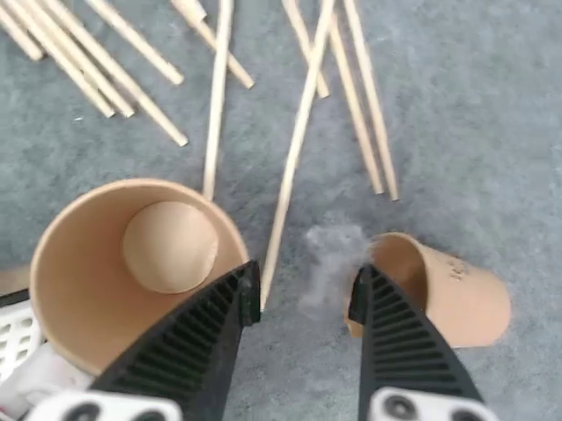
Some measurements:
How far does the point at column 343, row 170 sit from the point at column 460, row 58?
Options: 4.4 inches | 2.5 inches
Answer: 4.4 inches
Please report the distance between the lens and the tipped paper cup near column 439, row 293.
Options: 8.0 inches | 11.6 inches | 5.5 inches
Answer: 8.0 inches
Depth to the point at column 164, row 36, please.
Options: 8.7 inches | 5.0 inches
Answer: 8.7 inches
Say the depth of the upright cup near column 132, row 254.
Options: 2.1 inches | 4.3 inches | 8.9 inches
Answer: 8.9 inches
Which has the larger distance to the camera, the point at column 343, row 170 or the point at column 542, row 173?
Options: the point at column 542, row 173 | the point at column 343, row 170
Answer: the point at column 542, row 173
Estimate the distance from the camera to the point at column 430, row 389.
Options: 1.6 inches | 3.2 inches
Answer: 3.2 inches
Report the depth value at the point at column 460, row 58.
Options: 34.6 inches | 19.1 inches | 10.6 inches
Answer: 10.6 inches
